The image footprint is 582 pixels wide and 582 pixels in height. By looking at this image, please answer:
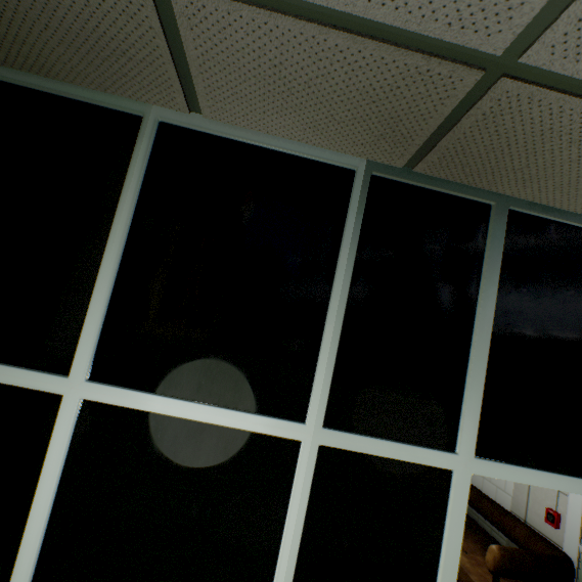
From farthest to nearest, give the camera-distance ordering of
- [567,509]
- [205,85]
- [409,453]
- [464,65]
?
[567,509] > [409,453] > [205,85] > [464,65]

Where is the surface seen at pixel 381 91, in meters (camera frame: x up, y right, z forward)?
(0.68, 0.31, 1.14)

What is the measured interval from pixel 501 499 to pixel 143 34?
17.7 ft

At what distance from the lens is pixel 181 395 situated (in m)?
1.38

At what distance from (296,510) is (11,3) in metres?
2.11

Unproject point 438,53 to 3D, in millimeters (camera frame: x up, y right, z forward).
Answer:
(691, 430, 973)

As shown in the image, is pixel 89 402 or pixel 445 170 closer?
pixel 89 402

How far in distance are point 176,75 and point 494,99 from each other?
1.13 metres

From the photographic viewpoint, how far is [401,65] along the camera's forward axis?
3.36 ft

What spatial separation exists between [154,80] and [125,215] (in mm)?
552

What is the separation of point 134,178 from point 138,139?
180 mm

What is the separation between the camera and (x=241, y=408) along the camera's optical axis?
1.40 metres

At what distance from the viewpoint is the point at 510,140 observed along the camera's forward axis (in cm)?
124

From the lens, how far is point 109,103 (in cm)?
147

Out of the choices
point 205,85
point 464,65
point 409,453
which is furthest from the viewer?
point 409,453

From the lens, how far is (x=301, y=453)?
1.37 meters

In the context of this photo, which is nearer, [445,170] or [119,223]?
[119,223]

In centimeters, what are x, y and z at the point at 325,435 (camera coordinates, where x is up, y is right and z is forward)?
(-62, 15, 139)

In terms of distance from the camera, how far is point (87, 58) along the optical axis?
1.29 m

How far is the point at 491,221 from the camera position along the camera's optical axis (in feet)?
5.19

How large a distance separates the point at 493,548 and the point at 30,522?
356 cm

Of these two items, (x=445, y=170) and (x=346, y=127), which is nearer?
(x=346, y=127)

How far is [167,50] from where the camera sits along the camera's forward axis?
1161mm
